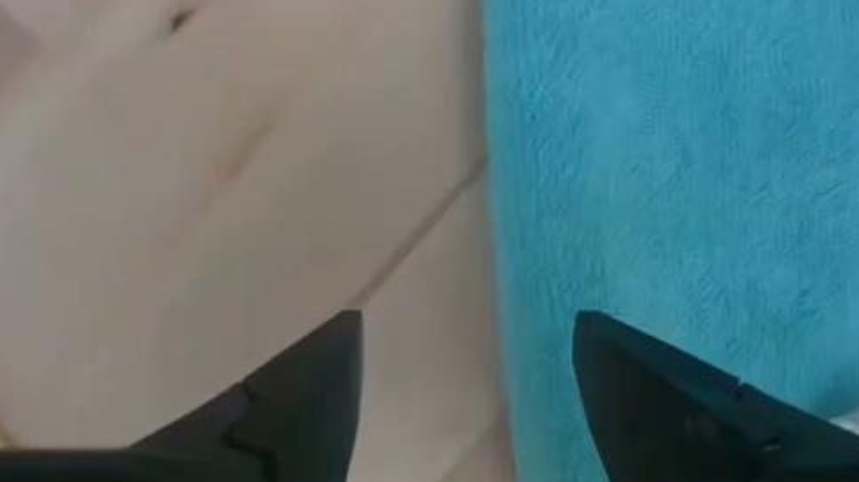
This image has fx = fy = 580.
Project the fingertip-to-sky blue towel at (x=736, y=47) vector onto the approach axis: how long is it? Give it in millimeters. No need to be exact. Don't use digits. fifty-four millimetres
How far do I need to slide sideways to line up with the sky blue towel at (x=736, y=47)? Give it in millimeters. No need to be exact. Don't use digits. right sixty-nine millimetres
